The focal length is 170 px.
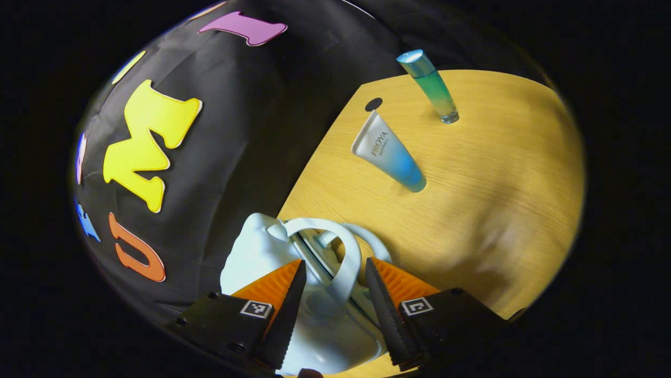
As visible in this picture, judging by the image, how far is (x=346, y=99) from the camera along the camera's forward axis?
44.4cm

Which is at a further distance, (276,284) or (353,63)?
(353,63)

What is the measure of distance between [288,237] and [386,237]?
12.0cm

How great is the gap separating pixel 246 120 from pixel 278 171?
0.172m

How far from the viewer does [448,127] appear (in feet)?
0.613

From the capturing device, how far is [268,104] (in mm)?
345

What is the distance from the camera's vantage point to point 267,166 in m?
0.405

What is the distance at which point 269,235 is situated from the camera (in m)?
0.167

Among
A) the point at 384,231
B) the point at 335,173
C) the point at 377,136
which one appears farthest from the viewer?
the point at 335,173

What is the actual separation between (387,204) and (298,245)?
130 millimetres

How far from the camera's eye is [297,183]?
1.452ft

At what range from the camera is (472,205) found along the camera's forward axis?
137 mm

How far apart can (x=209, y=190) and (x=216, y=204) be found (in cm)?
4.4

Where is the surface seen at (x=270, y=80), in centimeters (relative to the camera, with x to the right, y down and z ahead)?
(-16.3, -30.6, 31.7)

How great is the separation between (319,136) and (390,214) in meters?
0.336

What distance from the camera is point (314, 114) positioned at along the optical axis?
41.9cm

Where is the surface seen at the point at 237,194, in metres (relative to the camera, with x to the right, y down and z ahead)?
(-0.251, 0.016, 0.381)

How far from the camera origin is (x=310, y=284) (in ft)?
0.400

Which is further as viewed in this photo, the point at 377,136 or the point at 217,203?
the point at 217,203

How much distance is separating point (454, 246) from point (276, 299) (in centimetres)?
17.1

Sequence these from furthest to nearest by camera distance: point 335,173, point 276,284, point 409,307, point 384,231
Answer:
point 335,173 → point 384,231 → point 276,284 → point 409,307

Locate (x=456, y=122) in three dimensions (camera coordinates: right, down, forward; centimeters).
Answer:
(17.4, -11.0, 18.0)
